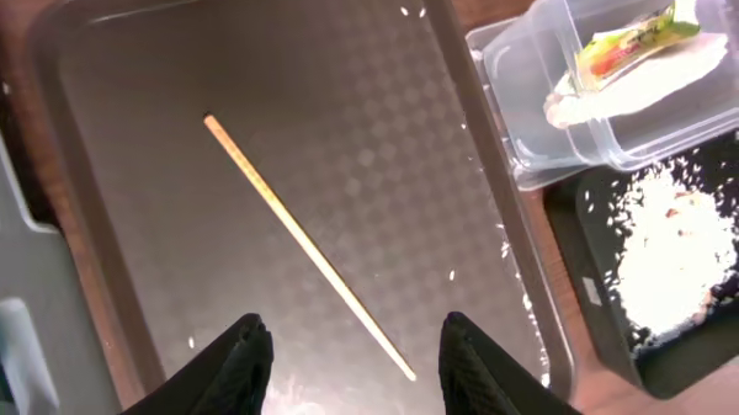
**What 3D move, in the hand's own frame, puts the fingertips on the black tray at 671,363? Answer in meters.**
The move is 0.269 m right, 0.199 m down and 0.163 m forward.

